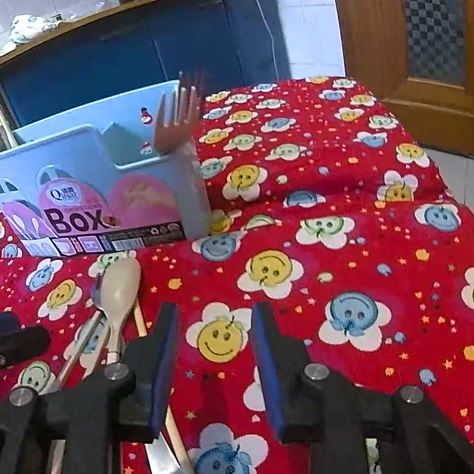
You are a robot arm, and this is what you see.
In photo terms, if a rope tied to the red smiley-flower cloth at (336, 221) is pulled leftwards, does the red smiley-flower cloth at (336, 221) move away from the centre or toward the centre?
toward the centre
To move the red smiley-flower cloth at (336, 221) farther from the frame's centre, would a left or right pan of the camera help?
left
